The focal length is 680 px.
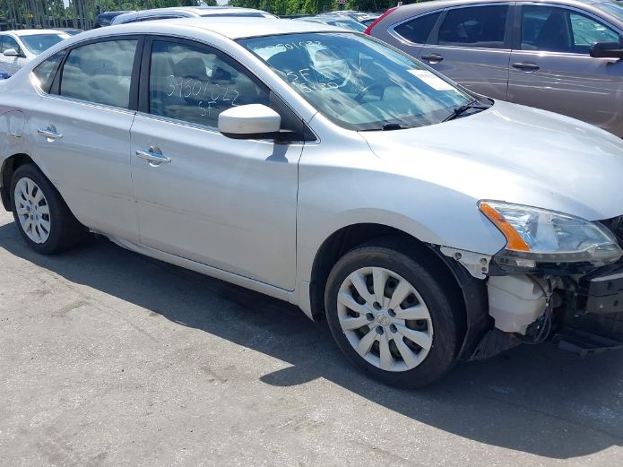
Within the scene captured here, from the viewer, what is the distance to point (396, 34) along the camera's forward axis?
7.49 meters

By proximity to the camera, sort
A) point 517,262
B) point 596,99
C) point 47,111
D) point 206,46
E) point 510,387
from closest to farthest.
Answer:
point 517,262, point 510,387, point 206,46, point 47,111, point 596,99

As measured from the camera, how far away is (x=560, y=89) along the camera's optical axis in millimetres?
6464

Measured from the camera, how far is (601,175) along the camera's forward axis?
3.19m

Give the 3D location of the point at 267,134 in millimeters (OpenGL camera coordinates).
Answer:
(-224, 504, -3452)

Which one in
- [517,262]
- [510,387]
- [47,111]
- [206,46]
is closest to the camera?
[517,262]

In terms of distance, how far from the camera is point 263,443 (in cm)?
293

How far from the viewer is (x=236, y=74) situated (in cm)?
373

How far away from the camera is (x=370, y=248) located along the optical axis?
10.4 feet

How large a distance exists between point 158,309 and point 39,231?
4.73 feet

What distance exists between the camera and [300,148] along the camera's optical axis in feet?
11.2

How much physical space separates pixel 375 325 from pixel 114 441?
1287mm

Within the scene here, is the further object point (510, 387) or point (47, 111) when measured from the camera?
point (47, 111)

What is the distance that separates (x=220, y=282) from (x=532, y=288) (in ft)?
7.87

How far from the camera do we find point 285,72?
143 inches

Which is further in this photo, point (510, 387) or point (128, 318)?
point (128, 318)

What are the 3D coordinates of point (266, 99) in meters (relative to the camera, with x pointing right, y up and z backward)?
(-0.24, 0.71, -3.56)

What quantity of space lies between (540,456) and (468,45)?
5210 mm

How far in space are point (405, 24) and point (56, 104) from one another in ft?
13.7

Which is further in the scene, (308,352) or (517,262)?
(308,352)

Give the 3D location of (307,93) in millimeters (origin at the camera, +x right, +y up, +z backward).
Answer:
(-18, 732, -3532)

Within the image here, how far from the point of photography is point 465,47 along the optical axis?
7.01 meters

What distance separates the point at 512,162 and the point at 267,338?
5.46 ft
